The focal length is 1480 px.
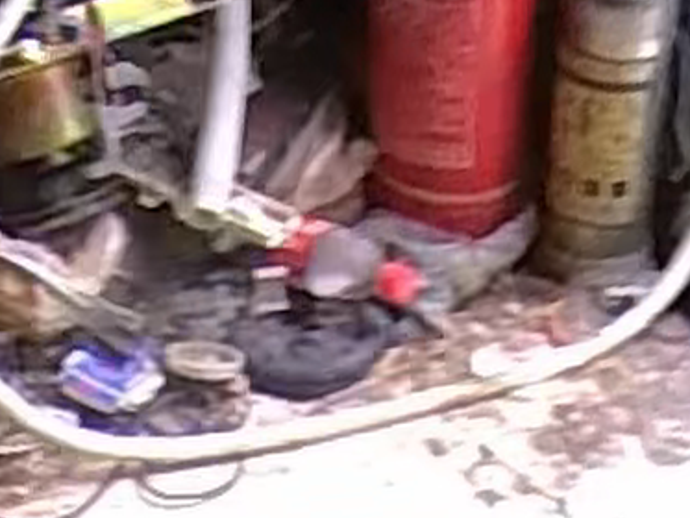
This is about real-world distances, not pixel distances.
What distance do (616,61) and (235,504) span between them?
18.90 inches

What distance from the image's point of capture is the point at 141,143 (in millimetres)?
1233

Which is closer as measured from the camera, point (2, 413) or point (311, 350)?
point (2, 413)

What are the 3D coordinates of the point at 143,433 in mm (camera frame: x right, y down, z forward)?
(-162, 141, 1195)

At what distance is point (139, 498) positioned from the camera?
113.9 centimetres

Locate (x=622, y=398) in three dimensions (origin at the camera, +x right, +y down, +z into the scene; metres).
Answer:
(0.217, 0.110, 1.244)

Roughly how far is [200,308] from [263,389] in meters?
0.103

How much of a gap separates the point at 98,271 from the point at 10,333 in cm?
12.1

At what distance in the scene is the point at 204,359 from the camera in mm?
1228

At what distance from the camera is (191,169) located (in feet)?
4.078

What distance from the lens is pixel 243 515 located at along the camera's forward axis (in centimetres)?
115.1

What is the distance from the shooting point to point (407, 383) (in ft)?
4.108

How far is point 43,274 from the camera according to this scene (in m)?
1.180

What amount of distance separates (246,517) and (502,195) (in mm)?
382

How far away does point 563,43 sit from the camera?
1251 millimetres

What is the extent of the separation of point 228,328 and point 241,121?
0.668 feet

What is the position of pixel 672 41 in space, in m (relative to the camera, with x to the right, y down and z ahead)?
(0.269, -0.182, 1.280)

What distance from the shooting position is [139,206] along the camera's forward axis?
1.246 m

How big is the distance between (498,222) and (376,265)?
143mm
